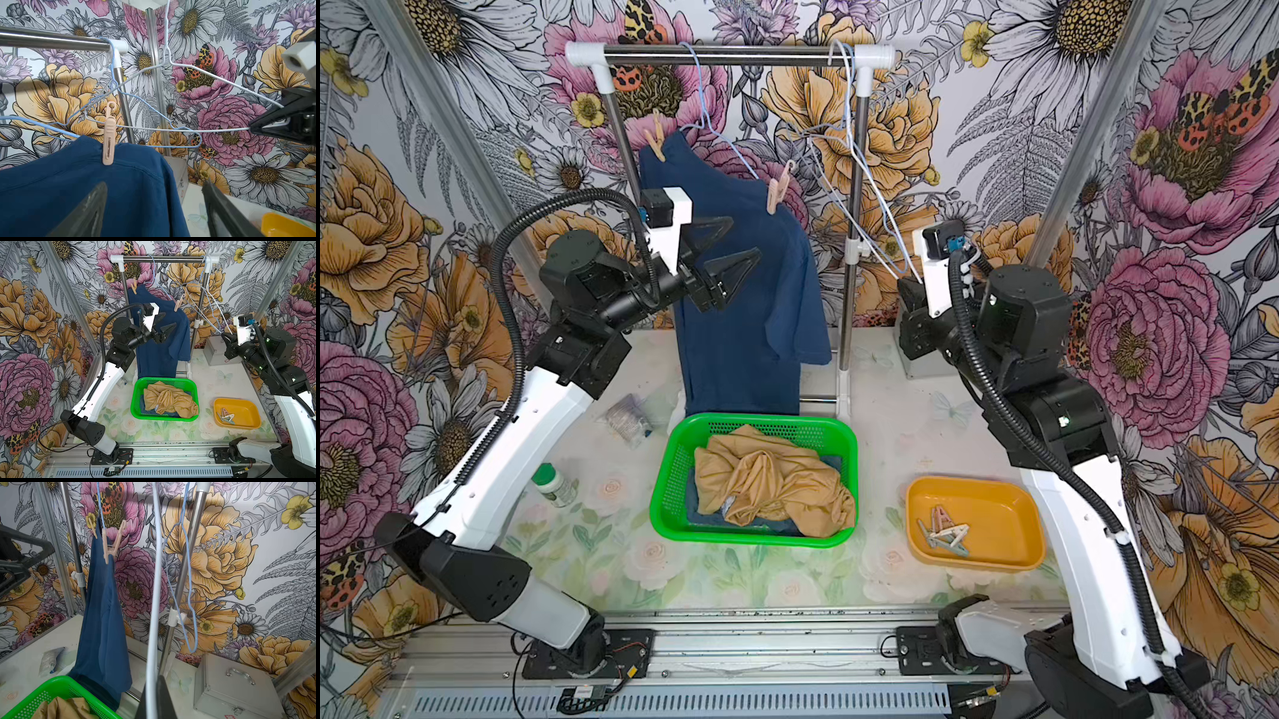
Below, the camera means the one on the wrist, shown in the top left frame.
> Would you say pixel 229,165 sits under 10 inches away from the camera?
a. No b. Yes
a
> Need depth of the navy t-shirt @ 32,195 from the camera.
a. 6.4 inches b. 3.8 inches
a
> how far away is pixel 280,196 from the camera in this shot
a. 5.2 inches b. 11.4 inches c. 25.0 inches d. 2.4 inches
c
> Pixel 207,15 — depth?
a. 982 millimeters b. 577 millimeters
b
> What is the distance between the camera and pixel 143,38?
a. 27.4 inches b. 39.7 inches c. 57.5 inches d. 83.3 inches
a
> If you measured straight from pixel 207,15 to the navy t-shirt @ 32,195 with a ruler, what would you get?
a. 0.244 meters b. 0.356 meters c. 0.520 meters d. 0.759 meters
d
